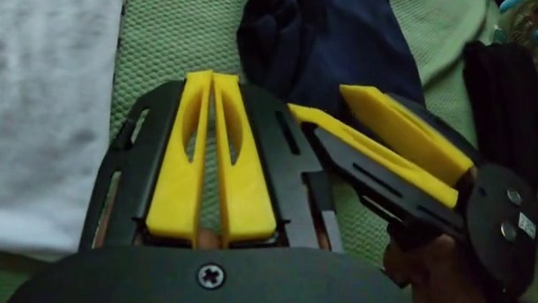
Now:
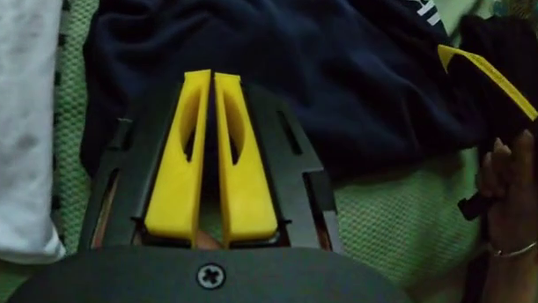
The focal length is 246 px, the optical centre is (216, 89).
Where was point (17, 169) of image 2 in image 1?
[68, 164]
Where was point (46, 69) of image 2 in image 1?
[108, 67]
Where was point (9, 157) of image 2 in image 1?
[60, 151]
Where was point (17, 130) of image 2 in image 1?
[72, 125]
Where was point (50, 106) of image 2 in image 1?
[109, 104]
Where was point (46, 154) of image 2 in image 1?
[102, 151]
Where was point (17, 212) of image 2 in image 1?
[63, 209]
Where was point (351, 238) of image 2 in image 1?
[373, 236]
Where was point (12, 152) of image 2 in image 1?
[65, 147]
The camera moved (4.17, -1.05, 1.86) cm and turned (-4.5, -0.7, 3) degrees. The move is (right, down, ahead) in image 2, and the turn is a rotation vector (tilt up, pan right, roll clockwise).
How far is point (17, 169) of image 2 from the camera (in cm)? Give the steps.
In image 1: (68, 164)
Lens distortion: too large to triangulate
Depth by eye ≈ 13.0 cm
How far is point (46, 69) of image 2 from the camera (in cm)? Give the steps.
In image 1: (108, 67)
Lens distortion: too large to triangulate
Depth by eye ≈ 14.9 cm
